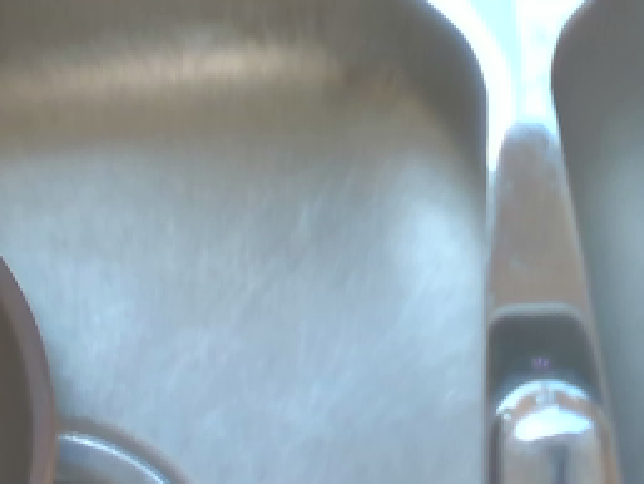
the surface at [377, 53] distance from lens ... 48.6 centimetres
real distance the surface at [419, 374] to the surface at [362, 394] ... 1.9 centimetres
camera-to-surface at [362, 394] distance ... 47.0 centimetres
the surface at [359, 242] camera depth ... 47.8 centimetres
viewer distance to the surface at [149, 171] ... 47.9 centimetres
